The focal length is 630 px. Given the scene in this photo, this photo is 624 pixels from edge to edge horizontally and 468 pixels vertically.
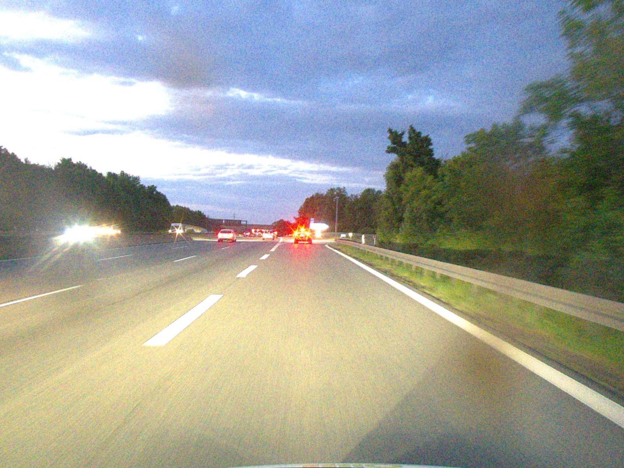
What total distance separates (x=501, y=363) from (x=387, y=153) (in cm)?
3836

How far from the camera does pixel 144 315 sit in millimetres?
11159

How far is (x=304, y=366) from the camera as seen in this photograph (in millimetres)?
7065

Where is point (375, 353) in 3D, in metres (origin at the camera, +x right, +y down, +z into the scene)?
(0.78, 1.41, 7.78)

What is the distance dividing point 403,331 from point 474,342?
1239mm

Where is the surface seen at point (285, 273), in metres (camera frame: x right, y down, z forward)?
(-0.93, 1.30, 21.93)

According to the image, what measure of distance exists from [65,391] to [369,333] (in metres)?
4.55

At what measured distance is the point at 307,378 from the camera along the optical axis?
6.50 metres

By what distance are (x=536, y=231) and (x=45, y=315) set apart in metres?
14.4

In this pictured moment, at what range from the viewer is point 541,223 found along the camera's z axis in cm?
1912

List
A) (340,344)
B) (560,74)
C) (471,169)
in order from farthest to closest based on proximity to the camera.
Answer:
(471,169), (560,74), (340,344)

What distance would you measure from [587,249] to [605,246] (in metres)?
1.12

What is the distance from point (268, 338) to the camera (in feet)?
28.9

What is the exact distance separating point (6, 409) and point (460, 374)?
4.38 metres

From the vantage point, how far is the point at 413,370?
6828mm

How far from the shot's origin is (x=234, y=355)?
7639 mm

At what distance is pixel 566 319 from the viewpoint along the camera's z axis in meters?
10.3

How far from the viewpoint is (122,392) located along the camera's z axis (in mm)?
5894

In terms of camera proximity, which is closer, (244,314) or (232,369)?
(232,369)

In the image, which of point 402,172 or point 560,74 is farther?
point 402,172

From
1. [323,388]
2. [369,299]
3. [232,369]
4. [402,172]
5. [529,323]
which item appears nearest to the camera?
[323,388]

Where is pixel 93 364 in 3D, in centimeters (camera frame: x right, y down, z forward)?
(-244, 139, 707)
